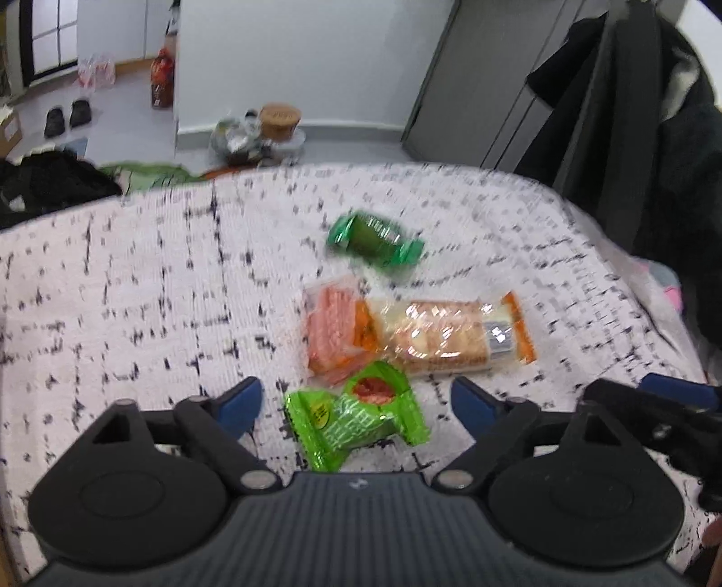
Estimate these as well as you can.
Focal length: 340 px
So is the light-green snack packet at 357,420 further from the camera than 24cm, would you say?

nope

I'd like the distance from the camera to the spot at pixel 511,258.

23.7cm

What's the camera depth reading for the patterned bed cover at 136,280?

18.0cm

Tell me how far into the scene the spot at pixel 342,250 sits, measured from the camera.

21.7cm

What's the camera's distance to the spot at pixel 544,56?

65.3cm

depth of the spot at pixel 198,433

7.3cm

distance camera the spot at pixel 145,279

18.2cm

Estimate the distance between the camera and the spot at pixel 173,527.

4.1cm

